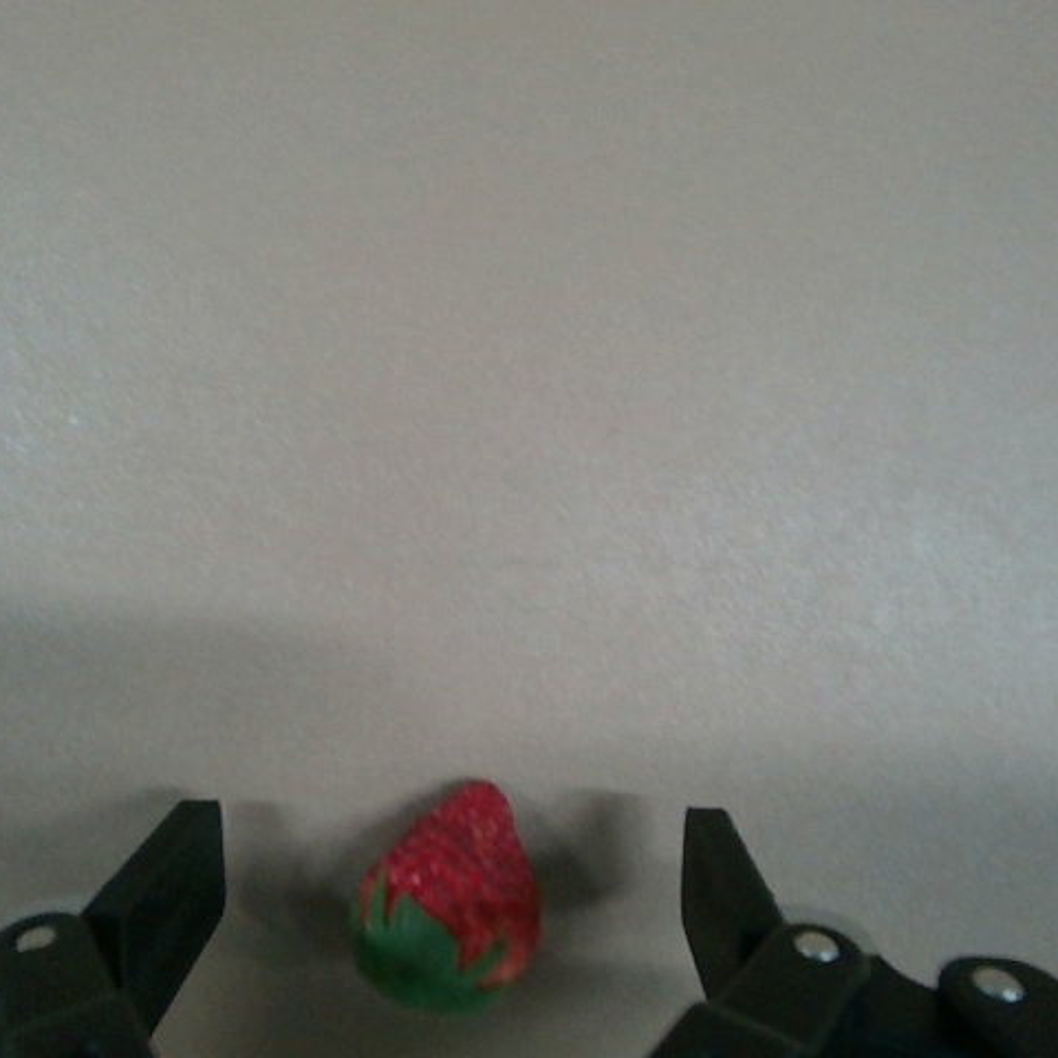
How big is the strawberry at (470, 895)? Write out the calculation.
Real size ~ 3.3 cm
Opposite edges: (379, 987), (521, 845)
Size in the image = sqrt((521 - 379)**2 + (987 - 845)**2) = 201 px
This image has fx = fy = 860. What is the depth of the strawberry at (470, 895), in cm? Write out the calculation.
Depth = focal length * real size / size in the image = 860 * 3.3 / 201 = 14.1 cm
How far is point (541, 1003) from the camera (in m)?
0.158
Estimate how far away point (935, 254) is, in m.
0.179
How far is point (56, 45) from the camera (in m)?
0.164
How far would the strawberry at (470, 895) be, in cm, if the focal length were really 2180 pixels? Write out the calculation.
Depth = focal length * real size / size in the image = 2180 * 3.3 / 201 = 35.8 cm
